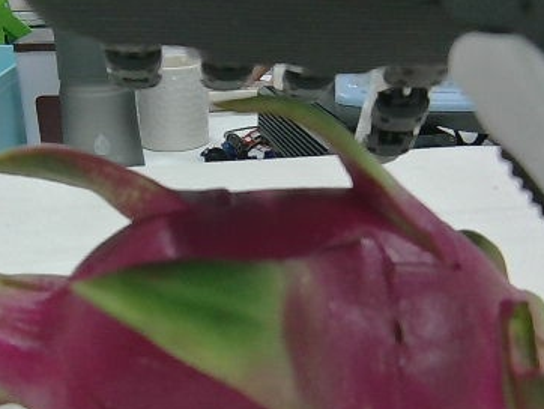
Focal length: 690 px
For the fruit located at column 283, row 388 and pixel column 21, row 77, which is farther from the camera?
pixel column 21, row 77
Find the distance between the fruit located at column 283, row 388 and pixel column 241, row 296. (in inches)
0.7in
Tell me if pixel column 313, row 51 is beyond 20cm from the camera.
no
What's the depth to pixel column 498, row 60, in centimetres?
8.0cm
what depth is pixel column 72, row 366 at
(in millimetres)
128mm
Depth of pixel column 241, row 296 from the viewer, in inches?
4.6in
